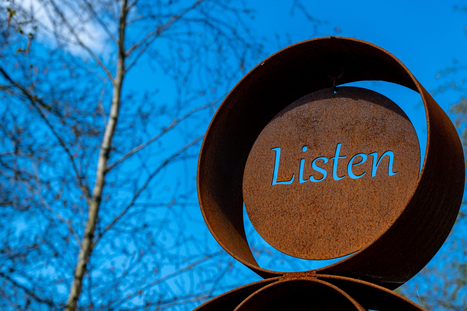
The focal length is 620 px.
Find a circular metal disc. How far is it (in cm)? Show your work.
Pixel: (329, 180)
Endpoints: (259, 234), (402, 112)
Span in pixels = √((402 - 259)² + (234 - 112)²) = 188 px
Physical span ≈ 32.8 cm
Depth = focal length × physical span / span in pixels = 620 × 32.8 / 188 = 108.2 cm
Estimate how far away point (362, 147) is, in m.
1.075
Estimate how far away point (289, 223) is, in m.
1.087
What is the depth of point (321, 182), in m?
1.084
